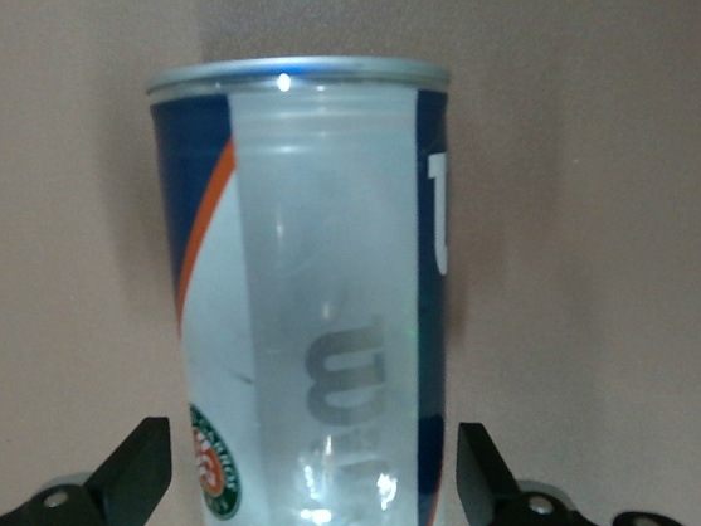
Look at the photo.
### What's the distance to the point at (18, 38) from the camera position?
157 millimeters

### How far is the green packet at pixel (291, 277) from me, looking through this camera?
There isn't a green packet in this view.

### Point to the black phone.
There isn't a black phone in this view.

